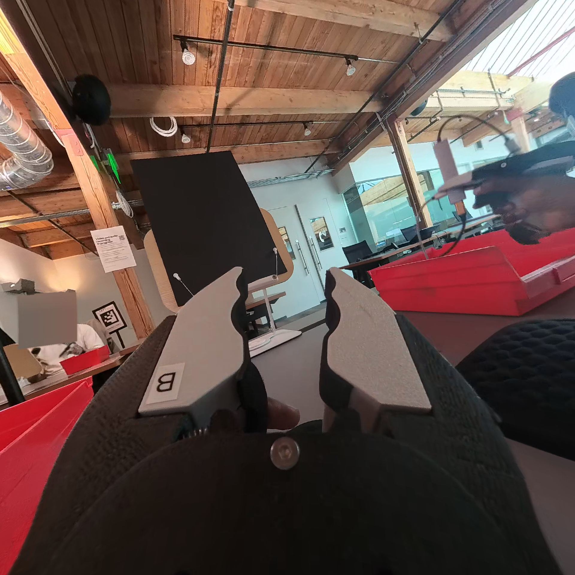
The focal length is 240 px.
Question: Need depth of the black board located at (202, 224) from the camera. (Unit: centimetres)
Answer: The distance between the lens and the black board located at (202, 224) is 63.4 centimetres.

Question: hey which is further back, the surface at (485, 175) or the surface at (442, 390)
Answer: Of the surface at (485, 175) and the surface at (442, 390), the camera is farther from the surface at (485, 175).

Question: Who is nearer to the camera, the surface at (21, 445) or the surface at (452, 164)?
Answer: Of the surface at (21, 445) and the surface at (452, 164), nearest the camera position is the surface at (21, 445).

Question: What distance is the surface at (124, 19) from the camera at? (Unit: centimetres)
Answer: From the viewpoint of this photo, the surface at (124, 19) is 213.2 centimetres away.

